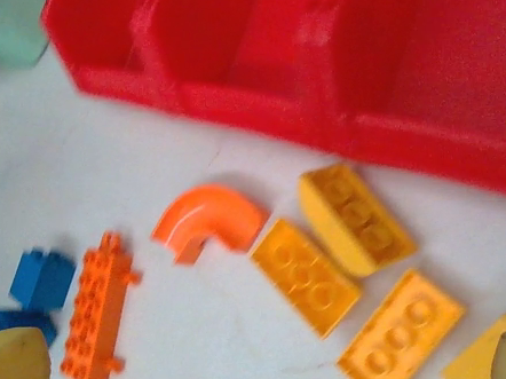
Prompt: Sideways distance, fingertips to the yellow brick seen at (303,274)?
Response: 1.8 centimeters to the right

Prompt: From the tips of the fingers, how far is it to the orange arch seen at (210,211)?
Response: 20.4 centimeters

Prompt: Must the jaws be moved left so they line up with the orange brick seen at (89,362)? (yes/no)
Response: yes

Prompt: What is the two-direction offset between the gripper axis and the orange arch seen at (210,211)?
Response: 3.9 centimeters to the left / 7.1 centimeters down

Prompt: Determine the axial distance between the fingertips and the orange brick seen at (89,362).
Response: 16.1 centimeters

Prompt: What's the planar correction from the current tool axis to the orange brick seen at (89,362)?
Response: 12.8 centimeters to the left / 18.1 centimeters down

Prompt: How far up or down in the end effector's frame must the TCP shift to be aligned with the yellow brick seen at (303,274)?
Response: 7.6 centimeters down

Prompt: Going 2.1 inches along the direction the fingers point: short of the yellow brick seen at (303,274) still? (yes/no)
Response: yes

